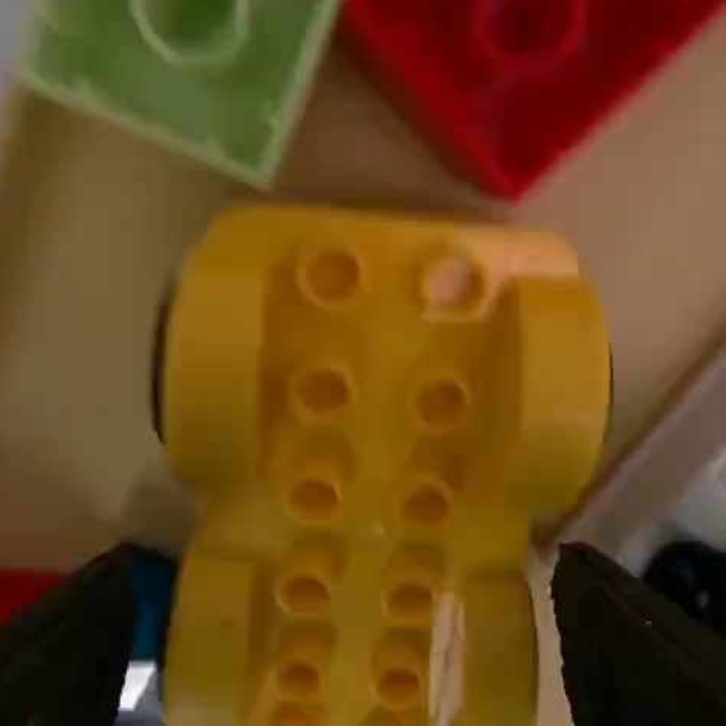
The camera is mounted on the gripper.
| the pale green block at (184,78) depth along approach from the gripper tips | 1 centimetre |
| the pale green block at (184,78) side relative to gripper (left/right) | left |
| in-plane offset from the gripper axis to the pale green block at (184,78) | left: 2.0 cm / up: 7.1 cm |
